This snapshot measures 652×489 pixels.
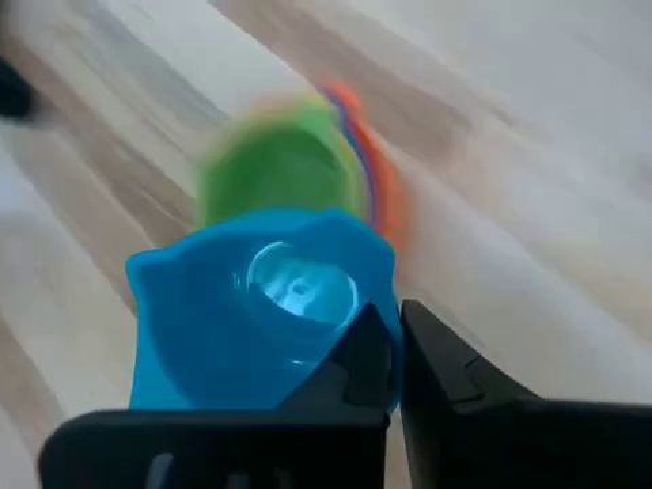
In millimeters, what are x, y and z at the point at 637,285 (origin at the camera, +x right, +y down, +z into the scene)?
(123, 16, 168)

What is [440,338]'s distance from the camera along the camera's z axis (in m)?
0.08

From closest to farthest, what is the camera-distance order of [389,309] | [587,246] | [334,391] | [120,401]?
[334,391], [389,309], [587,246], [120,401]

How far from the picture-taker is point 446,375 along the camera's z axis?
0.223 feet

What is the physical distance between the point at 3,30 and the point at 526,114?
377mm

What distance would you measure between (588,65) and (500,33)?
0.04 meters

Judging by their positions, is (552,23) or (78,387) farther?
(78,387)

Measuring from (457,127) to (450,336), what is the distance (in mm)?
143

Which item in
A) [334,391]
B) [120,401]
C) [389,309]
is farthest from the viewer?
[120,401]

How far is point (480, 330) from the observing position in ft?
0.62

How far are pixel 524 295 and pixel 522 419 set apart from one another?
0.15 m

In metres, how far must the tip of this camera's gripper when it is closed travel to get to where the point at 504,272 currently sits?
0.10

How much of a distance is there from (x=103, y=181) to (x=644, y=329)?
0.987ft

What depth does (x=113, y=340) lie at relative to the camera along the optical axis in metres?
0.27

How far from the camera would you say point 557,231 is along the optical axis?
0.595 ft

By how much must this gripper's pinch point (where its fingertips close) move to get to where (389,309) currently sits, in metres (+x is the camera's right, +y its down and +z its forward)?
(0.001, -0.004, -0.009)

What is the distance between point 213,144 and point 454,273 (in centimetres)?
15.2

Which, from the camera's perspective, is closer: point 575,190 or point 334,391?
point 334,391

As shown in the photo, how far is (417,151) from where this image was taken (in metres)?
0.21

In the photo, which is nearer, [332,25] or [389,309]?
[389,309]

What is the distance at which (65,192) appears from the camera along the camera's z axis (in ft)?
0.98

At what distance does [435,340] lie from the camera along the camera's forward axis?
82mm

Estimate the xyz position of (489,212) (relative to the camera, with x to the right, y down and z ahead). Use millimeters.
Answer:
(73, -14, 193)

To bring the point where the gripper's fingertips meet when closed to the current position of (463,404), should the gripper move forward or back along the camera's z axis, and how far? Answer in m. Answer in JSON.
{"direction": "back", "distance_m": 0.049}

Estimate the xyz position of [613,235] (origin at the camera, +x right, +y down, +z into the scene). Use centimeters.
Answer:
(11.6, -0.4, 17.3)

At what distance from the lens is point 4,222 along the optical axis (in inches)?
12.61

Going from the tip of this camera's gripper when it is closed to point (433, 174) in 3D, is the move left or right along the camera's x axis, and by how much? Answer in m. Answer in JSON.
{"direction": "right", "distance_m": 0.037}
